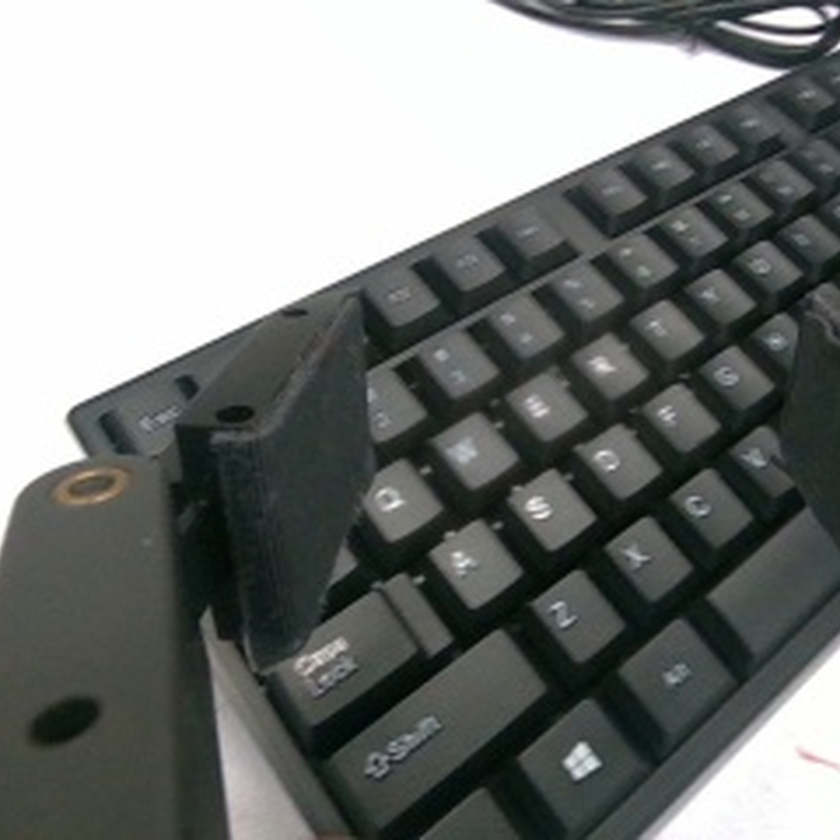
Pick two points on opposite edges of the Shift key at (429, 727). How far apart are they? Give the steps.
Actual size ≈ 1.7 cm
Endpoints: (406, 697), (471, 780)
Size in the image = √((471 − 406)² + (780 − 697)²) = 105 px
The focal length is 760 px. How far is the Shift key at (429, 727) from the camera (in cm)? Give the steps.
Depth = focal length × actual size ÷ size in the image = 760 × 1.7 ÷ 105 = 12.3 cm
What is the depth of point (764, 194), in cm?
21.2
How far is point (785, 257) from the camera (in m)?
0.20
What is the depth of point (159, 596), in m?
0.06
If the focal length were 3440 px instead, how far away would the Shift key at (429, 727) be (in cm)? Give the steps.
Depth = focal length × actual size ÷ size in the image = 3440 × 1.7 ÷ 105 = 55.7 cm
